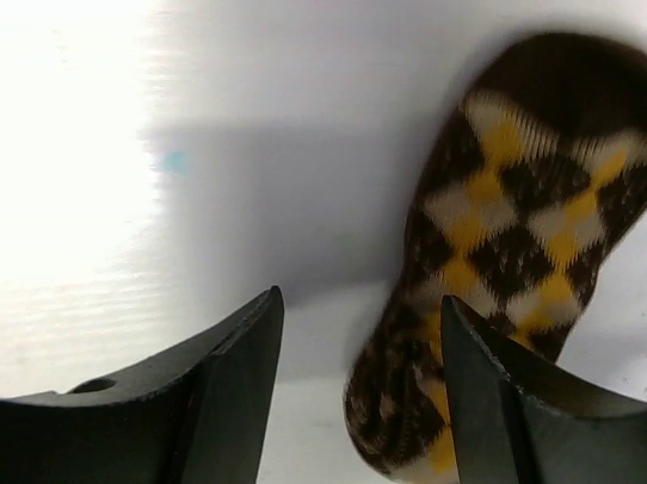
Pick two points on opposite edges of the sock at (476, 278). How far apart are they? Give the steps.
Actual span ≈ 15.8 cm
Edges: (364, 459), (624, 44)
Apparent span = √((624 − 364)² + (459 − 44)²) = 490 px
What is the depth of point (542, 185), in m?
0.144
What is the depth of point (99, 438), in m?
0.054
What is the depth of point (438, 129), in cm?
14.2
